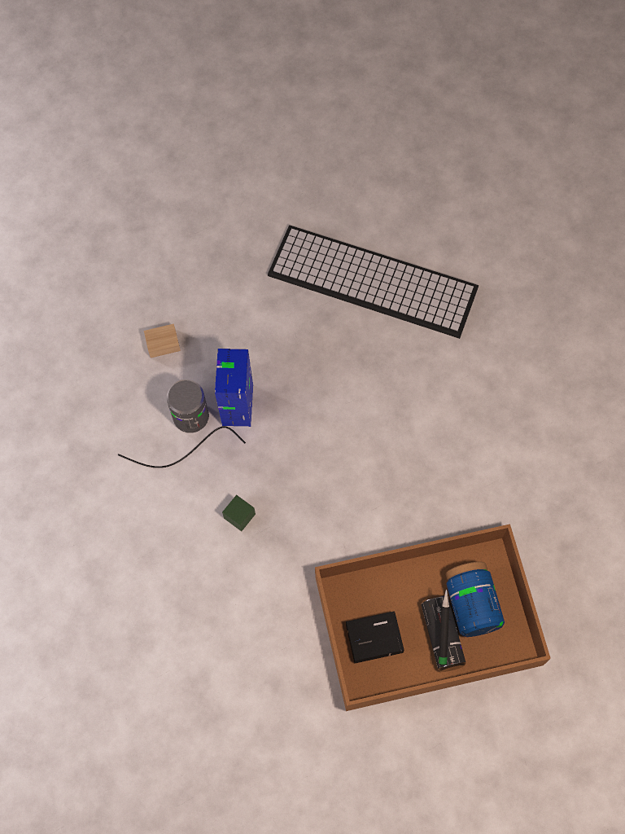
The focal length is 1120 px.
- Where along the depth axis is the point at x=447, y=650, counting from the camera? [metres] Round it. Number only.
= 2.0
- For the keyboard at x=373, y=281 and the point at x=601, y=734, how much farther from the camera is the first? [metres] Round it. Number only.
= 0.3
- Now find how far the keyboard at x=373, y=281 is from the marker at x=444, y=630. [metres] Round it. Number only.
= 0.8
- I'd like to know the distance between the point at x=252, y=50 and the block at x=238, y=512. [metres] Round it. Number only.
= 1.2
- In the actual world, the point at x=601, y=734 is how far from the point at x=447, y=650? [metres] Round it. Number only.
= 0.3
